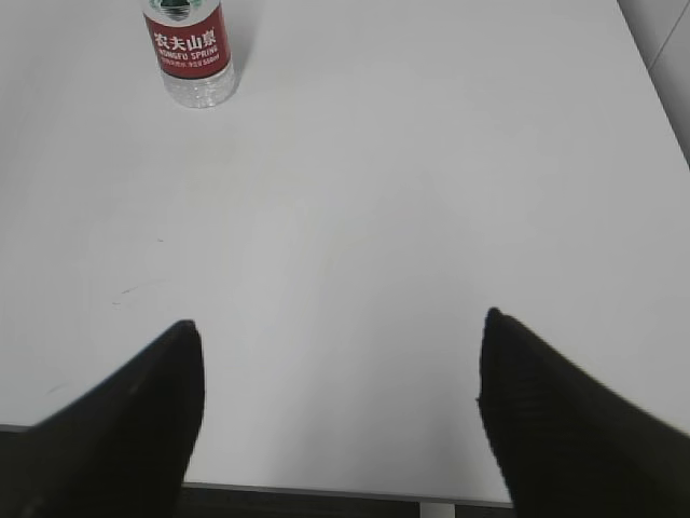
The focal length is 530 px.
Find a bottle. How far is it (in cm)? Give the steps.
Position in the image: (188, 31)
Edge pixels: (157, 57), (228, 42)
Size in pixels = sqrt((228 - 157)**2 + (57 - 42)**2) = 73 px
Actual size ~ 5.9 cm
Distance from the camera = focal length * actual size / size in pixels = 530 * 5.9 / 73 = 42.8 cm
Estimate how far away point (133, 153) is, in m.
0.45
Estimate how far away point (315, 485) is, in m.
0.31
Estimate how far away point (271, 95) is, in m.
0.49
